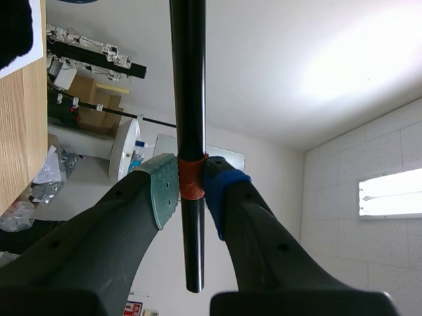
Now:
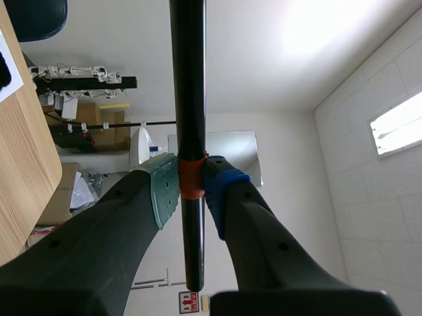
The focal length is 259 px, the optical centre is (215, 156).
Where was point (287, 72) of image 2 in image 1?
[295, 110]
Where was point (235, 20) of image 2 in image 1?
[265, 45]
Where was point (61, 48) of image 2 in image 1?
[77, 13]
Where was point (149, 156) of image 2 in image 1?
[133, 150]
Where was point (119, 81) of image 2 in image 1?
[128, 66]
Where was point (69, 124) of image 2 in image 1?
[60, 94]
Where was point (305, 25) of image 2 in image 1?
[329, 72]
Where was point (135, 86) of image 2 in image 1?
[142, 76]
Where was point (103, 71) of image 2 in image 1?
[115, 51]
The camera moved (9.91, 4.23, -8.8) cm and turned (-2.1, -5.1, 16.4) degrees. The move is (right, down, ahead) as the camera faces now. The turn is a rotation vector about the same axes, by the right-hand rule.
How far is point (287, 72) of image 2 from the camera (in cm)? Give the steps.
Same point in image 1: (295, 110)
Lens distortion: small
Without the rotation = (295, 110) rotated by (2.1, 5.1, -16.4) degrees = (303, 74)
Disparity in x = 303 - 287 = 16 px
Pixels from centre = 303 - 215 = 88 px
Depth = (focal length * move right - pixels from centre * move ahead) / disparity = (259 * 9.91 - 88 * (-8.8)) / 16 = (2566.69 - (-774.4)) / 16 = 3341.09 / 16 = 208.8 cm
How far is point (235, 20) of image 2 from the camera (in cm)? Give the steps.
Same point in image 1: (265, 45)
Lens distortion: small
Without the rotation = (265, 45) rotated by (2.1, 5.1, -16.4) degrees = (254, 18)
Disparity in x = 254 - 235 = 19 px
Pixels from centre = 254 - 215 = 39 px
Depth = (focal length * move right - pixels from centre * move ahead) / disparity = (259 * 9.91 - 39 * (-8.8)) / 19 = (2566.69 - (-343.2)) / 19 = 2909.89 / 19 = 153.2 cm
